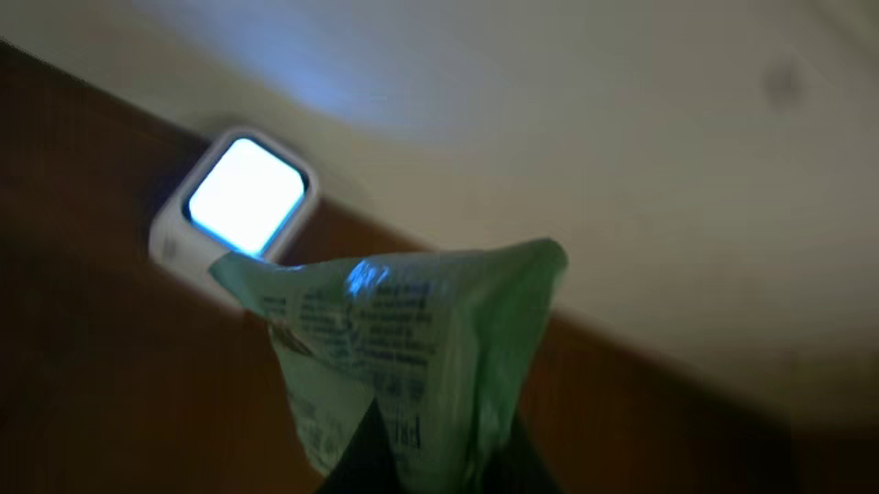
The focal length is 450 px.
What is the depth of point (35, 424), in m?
0.31
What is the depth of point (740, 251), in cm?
39.3
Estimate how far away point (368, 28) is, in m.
0.30
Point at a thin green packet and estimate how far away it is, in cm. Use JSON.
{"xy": [407, 330], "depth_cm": 7.4}
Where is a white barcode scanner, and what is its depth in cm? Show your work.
Pixel: (239, 206)
Edges: (184, 281), (285, 146)
Size in pixels = sqrt((285 - 184)^2 + (281 - 146)^2) = 169 px
Real size ≈ 14.6 cm
Distance from the camera = focal length * real size / size in pixels = 450 * 14.6 / 169 = 38.9 cm
